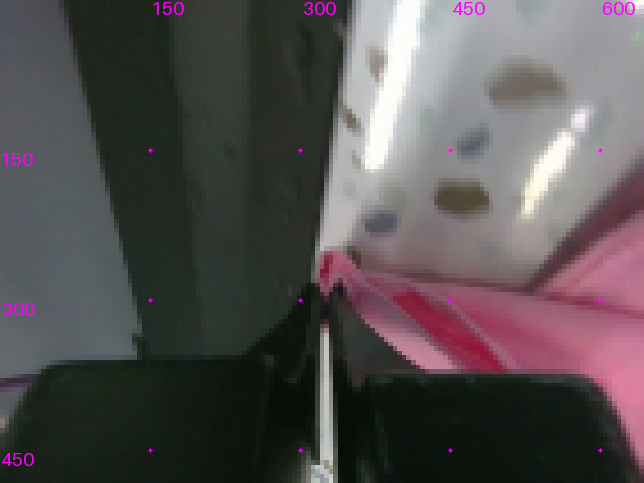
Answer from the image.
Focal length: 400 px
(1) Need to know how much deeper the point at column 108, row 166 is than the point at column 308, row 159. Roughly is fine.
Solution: 42 mm
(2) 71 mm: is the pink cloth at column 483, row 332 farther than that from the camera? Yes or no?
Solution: Yes
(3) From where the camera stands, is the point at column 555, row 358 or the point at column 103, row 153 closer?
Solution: The point at column 555, row 358
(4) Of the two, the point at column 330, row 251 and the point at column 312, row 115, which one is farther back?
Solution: The point at column 330, row 251
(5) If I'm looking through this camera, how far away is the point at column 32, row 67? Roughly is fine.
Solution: 179 mm
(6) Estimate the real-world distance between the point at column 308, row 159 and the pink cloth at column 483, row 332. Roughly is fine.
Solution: 92 mm
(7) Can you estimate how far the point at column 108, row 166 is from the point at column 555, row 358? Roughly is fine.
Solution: 210 mm
